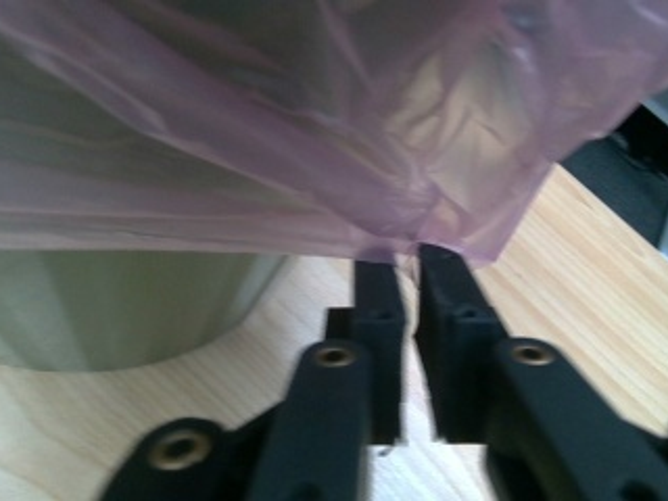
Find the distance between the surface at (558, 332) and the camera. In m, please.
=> Estimated at 0.248 meters.
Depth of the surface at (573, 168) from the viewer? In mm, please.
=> Close to 1580 millimeters.
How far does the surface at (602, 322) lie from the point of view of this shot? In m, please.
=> Its depth is about 0.265 meters.
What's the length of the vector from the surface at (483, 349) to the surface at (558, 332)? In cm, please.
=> It's about 20.4 centimeters.
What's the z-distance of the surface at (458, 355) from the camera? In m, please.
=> The depth is 0.074 meters.
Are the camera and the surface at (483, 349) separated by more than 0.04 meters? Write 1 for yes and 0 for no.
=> 1
